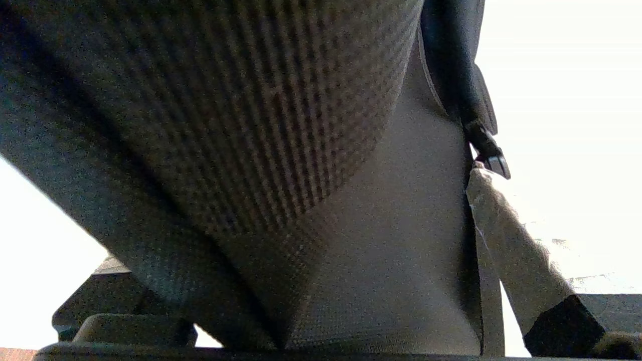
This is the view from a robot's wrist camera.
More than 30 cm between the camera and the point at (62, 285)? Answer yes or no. yes
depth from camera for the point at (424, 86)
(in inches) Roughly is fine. Approximately 9 in.
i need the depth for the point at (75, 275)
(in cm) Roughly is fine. Looks like 47 cm.
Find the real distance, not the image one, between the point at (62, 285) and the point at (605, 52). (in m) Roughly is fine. Best guess: 0.87 m.
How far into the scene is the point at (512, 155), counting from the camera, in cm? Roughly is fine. About 60 cm from the camera.
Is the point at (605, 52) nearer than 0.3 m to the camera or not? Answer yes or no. no
